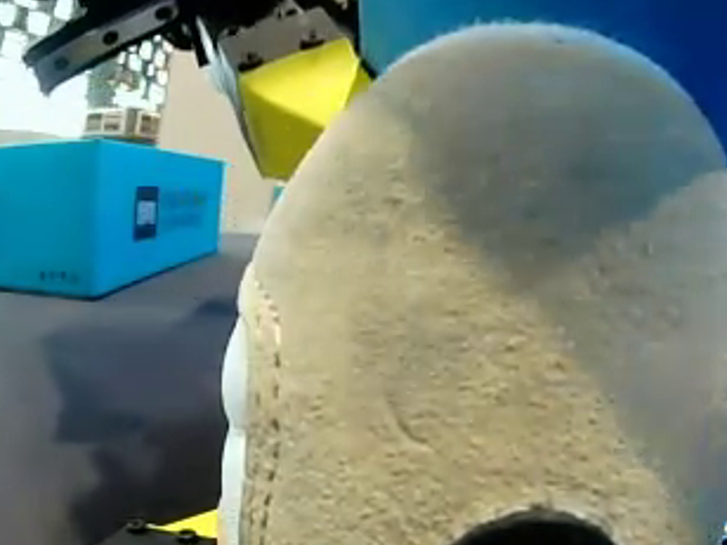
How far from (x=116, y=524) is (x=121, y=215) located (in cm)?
36.9

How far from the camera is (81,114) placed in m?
4.12

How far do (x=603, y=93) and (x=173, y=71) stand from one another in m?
2.98

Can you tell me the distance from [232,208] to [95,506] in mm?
2535

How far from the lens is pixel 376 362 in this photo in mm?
56

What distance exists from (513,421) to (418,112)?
0.125 ft

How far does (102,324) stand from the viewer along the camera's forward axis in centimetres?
34.3

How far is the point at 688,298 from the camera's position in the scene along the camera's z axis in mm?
51

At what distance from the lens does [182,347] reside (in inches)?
12.29

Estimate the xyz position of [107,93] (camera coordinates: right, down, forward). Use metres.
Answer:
(-2.594, -1.772, 4.262)

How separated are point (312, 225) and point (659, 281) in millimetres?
43

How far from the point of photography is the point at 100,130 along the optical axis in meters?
3.81

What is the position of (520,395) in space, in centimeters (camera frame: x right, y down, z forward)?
(1.7, 1.4, 5.2)

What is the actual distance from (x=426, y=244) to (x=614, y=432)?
31mm

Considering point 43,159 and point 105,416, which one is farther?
point 43,159

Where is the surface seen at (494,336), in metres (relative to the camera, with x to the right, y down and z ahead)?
(0.014, 0.007, 0.054)

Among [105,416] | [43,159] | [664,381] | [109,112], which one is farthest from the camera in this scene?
[109,112]

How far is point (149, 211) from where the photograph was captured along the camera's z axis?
507 mm

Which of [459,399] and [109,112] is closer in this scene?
[459,399]

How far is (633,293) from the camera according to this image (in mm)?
52

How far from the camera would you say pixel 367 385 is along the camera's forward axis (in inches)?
2.21

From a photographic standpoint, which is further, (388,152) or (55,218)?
(55,218)

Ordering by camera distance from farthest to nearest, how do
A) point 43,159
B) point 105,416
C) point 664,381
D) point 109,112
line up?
point 109,112 > point 43,159 > point 105,416 > point 664,381
